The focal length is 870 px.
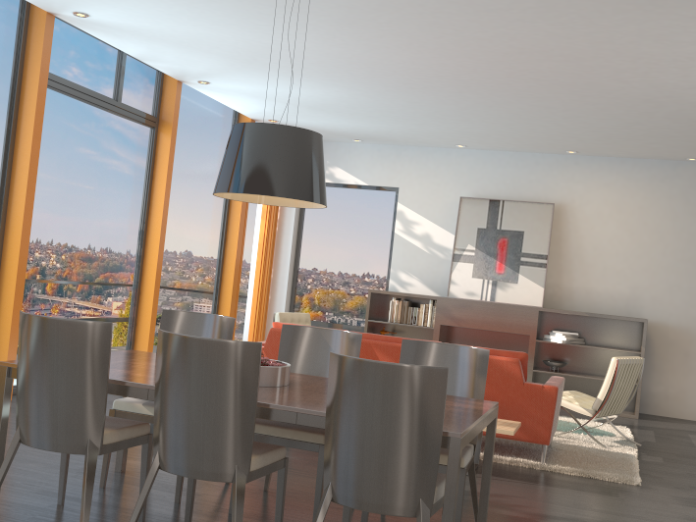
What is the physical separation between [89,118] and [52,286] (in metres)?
1.59

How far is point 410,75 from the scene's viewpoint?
25.7 feet

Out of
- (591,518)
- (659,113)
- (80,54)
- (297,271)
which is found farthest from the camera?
(297,271)

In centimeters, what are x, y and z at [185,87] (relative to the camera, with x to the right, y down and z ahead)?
(-181, -193, 964)

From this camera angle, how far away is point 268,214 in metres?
12.0

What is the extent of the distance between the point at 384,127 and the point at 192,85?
2475 millimetres

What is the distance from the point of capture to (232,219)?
35.9 ft

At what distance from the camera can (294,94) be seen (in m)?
9.21

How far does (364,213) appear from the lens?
12.0 metres

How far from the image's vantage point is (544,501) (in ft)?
18.0

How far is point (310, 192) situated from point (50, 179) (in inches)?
165

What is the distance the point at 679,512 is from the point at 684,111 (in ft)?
13.4

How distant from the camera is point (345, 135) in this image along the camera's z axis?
37.8ft

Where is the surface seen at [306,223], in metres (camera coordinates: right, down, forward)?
(-0.58, -0.53, 12.26)

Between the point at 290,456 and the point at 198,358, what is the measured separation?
2.72 metres

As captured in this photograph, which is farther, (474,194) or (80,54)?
(474,194)

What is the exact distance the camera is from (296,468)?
566cm

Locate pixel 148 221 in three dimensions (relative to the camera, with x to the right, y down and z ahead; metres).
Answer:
(-2.09, -0.42, 9.08)

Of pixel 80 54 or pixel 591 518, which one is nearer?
pixel 591 518

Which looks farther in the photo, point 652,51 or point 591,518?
point 652,51

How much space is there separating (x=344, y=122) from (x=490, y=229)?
2.38m

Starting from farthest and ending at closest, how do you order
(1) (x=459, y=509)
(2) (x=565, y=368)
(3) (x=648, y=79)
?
1. (2) (x=565, y=368)
2. (3) (x=648, y=79)
3. (1) (x=459, y=509)

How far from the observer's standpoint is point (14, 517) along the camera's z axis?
3997mm
